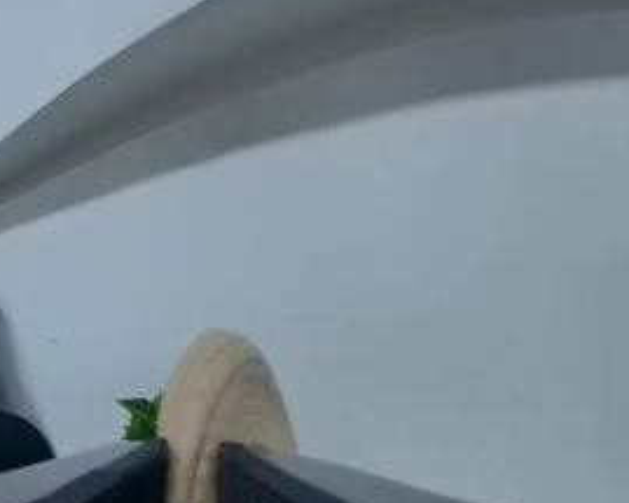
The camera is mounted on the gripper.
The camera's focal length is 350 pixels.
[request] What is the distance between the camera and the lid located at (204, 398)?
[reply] about 11.1 cm
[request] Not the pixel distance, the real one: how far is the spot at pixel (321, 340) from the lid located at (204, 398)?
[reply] about 42.3 cm
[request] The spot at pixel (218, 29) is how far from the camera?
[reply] about 47.1 cm
